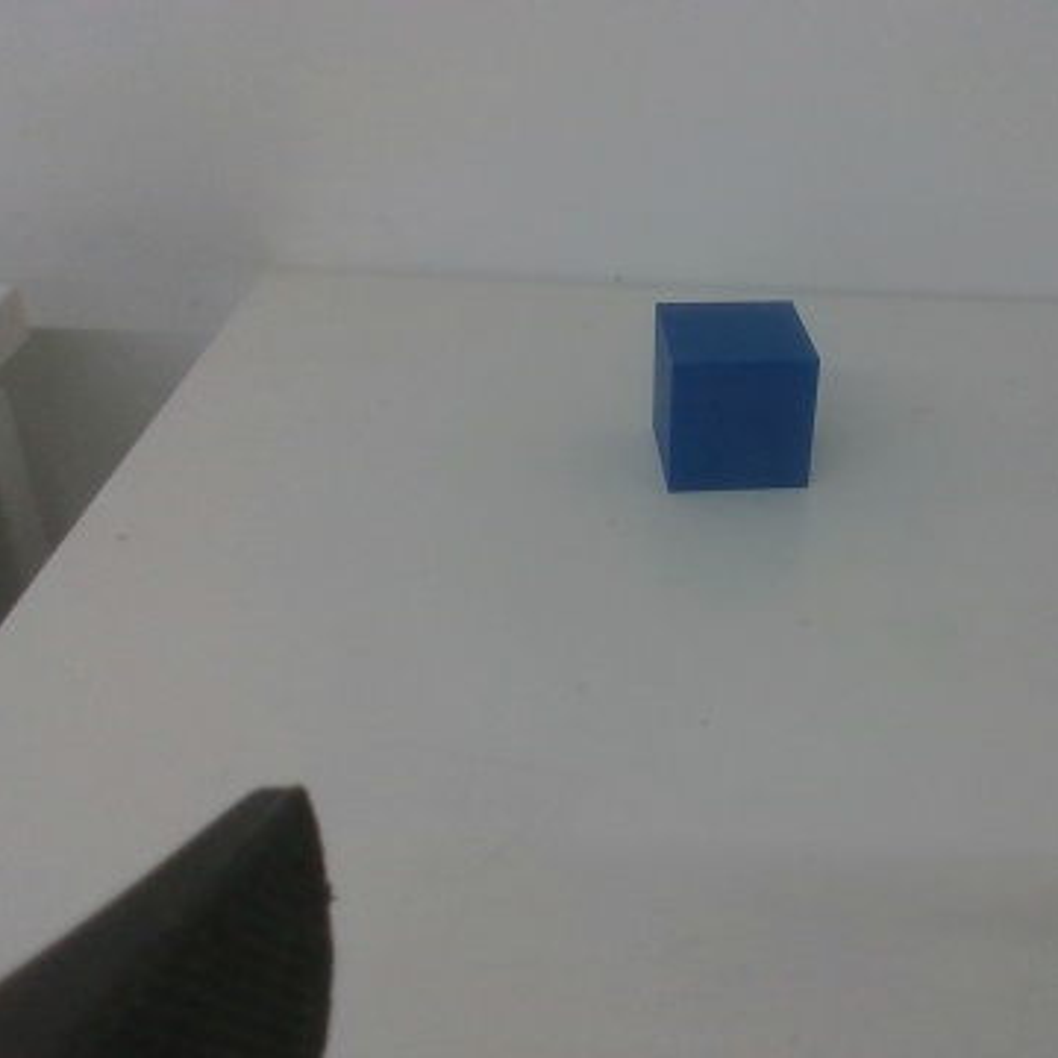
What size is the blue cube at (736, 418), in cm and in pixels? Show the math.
Actual size ≈ 6.7 cm
Opposite edges: (736, 304), (736, 489)
Size in pixels = 489 − 304 = 185 px
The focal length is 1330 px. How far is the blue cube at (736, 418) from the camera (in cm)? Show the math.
Depth = focal length × actual size ÷ size in pixels = 1330 × 6.7 ÷ 185 = 48.2 cm
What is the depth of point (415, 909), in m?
0.313
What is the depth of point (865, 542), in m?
0.452
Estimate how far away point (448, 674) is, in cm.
38.8
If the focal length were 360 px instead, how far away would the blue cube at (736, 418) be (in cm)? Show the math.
Depth = focal length × actual size ÷ size in pixels = 360 × 6.7 ÷ 185 = 13.0 cm
